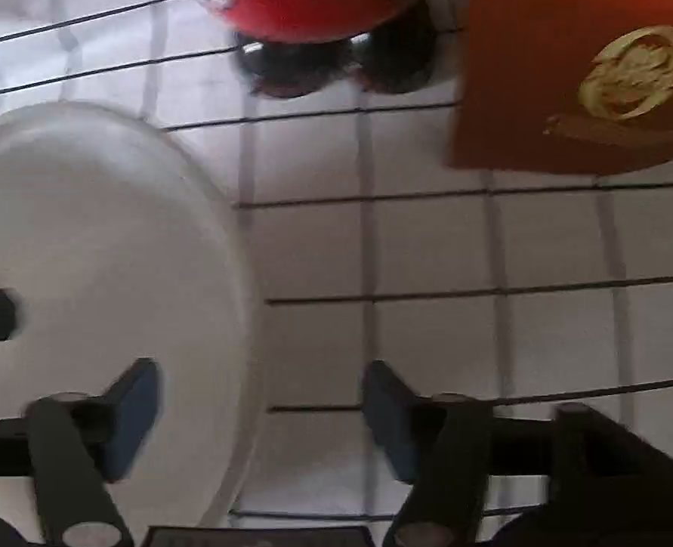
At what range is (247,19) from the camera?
5.94 inches

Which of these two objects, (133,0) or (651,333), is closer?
(651,333)

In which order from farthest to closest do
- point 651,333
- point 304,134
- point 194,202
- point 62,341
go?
point 304,134 → point 651,333 → point 62,341 → point 194,202

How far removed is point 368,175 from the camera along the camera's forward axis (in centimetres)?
20.5

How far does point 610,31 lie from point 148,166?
0.365 feet

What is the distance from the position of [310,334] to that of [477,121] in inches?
3.64

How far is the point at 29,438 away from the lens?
7.1 cm

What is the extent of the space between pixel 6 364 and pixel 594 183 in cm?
21.1

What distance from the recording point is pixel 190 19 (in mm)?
228

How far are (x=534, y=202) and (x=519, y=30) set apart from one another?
88mm

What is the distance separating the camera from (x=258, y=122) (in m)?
0.215

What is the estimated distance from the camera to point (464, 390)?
0.608ft

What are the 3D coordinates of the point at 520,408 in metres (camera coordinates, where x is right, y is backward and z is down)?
(0.065, -0.182, 0.047)

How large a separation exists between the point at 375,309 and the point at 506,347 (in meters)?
0.049

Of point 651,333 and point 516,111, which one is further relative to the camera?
point 651,333

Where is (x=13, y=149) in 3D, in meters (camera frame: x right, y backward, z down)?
(-0.081, -0.120, -0.031)

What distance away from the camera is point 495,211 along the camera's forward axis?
19.6 cm

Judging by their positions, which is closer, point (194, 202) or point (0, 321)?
point (194, 202)

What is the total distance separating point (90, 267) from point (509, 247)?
5.52 inches

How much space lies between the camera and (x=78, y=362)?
14.0 cm

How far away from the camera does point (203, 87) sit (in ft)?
0.726

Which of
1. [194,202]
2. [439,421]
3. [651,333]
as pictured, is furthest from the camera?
[651,333]

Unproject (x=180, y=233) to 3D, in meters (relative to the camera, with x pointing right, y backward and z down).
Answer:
(-0.036, -0.124, -0.009)
